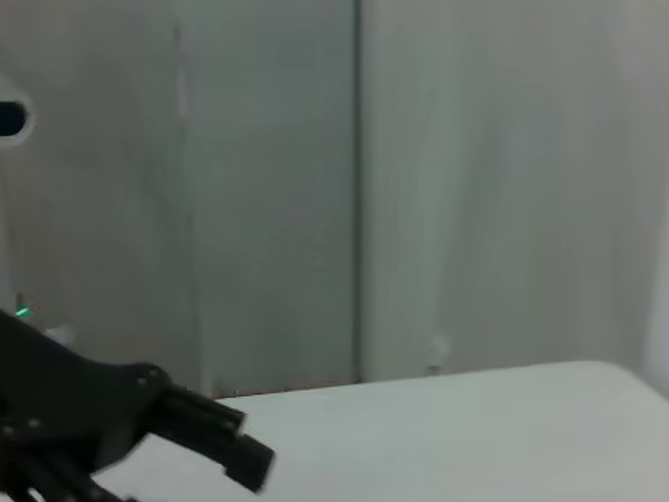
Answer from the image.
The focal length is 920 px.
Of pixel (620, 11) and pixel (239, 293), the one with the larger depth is pixel (239, 293).
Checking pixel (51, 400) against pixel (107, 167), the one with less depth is pixel (51, 400).
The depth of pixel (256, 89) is 1.7 m.
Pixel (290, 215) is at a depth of 1.8 m.
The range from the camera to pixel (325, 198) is 1.8 m.
